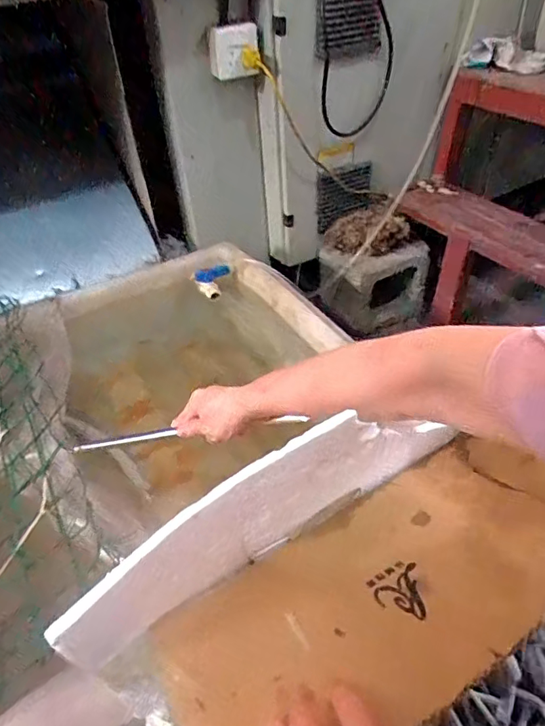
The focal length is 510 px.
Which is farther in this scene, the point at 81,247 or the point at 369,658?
the point at 81,247

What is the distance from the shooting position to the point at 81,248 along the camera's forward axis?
3.600 ft

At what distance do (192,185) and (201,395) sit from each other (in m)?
0.78

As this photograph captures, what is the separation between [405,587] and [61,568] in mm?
452

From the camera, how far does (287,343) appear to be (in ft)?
3.44

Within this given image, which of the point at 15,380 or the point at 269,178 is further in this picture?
the point at 269,178

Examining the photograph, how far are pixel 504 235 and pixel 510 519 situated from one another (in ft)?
2.81

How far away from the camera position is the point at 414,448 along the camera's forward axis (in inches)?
18.77

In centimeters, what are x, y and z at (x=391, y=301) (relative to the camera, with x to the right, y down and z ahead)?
(30.5, -15.8, 130.7)

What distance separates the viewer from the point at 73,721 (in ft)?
1.59

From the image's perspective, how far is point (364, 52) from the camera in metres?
1.08

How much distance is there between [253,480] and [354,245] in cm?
100.6

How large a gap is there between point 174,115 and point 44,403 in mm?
696

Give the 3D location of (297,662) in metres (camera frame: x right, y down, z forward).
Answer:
(0.017, 0.196, 0.333)

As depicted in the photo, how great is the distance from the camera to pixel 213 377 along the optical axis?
110.0 cm

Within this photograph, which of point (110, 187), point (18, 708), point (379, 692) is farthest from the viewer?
point (110, 187)

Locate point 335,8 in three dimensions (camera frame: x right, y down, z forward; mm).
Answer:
(120, -678, 974)

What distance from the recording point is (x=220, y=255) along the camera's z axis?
44.02 inches

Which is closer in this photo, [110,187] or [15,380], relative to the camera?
[15,380]

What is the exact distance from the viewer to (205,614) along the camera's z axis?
1.313ft

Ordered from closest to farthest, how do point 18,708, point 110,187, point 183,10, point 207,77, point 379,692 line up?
point 379,692
point 18,708
point 183,10
point 207,77
point 110,187

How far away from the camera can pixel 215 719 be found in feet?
1.02

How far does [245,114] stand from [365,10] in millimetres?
302
